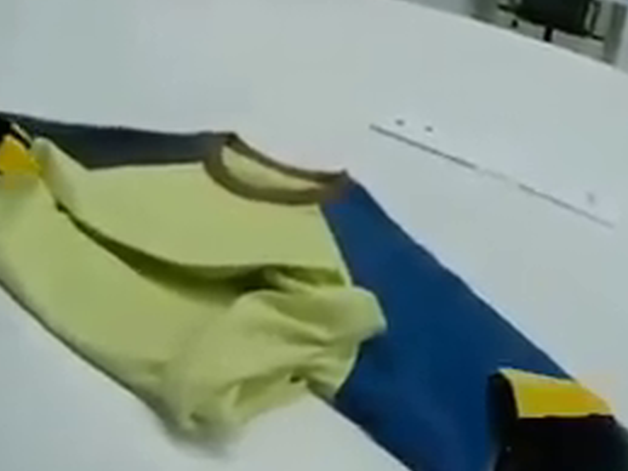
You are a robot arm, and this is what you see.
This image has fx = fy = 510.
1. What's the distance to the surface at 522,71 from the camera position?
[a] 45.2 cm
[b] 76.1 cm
[b] 76.1 cm
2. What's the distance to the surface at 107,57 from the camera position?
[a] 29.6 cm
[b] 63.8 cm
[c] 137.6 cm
[b] 63.8 cm
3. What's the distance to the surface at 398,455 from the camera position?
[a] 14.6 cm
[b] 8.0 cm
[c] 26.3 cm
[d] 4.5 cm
[c] 26.3 cm
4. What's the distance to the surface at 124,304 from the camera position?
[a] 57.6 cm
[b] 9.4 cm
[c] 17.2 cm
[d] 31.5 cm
[d] 31.5 cm
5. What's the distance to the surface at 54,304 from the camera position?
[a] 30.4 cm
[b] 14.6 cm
[a] 30.4 cm
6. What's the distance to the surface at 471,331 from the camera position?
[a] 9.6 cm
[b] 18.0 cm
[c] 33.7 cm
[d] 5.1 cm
[c] 33.7 cm
